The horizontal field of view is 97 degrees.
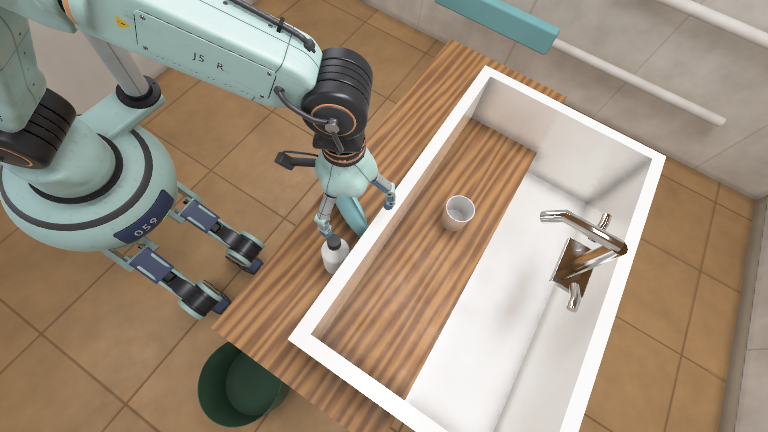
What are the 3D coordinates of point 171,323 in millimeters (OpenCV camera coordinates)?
(-853, 431, 1380)

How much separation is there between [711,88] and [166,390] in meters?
2.651

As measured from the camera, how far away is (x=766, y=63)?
1.417m

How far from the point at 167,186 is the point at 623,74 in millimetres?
1965

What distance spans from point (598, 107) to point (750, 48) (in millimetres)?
614

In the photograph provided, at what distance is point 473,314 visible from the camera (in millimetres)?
830

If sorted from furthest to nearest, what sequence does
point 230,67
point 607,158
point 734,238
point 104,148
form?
1. point 734,238
2. point 607,158
3. point 104,148
4. point 230,67

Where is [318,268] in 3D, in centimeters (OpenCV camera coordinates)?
(-14.5, 11.6, 76.0)

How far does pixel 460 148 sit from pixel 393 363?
563 millimetres

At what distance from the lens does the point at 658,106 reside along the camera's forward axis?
177.0 cm

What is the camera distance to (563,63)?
6.119 ft

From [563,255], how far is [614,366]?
118.0cm

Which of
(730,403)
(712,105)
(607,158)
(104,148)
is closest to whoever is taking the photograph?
(104,148)

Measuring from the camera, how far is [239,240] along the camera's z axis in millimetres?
1120

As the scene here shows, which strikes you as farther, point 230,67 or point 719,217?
point 719,217

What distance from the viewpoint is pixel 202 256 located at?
1499 millimetres

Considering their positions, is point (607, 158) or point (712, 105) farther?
point (712, 105)

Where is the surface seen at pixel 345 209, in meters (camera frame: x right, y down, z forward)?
(-0.081, -0.014, 0.722)

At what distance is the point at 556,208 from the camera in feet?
3.184

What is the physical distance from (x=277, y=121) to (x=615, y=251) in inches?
66.33

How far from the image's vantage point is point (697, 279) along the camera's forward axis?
164.6cm

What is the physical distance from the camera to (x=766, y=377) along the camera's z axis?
1335 millimetres

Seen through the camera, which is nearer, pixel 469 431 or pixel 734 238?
pixel 469 431
